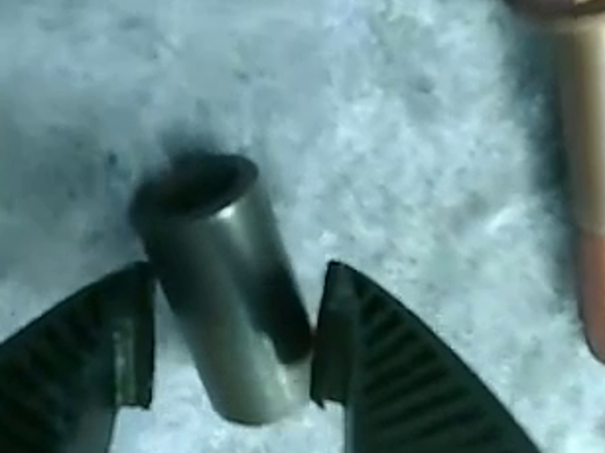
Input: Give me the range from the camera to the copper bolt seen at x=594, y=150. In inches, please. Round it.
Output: The depth is 5 in.
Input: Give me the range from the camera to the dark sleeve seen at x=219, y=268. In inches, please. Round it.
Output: The depth is 4 in.
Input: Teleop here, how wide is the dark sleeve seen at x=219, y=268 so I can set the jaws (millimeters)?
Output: roughly 17 mm
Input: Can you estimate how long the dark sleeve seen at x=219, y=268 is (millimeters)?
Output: Somewhere around 39 mm.
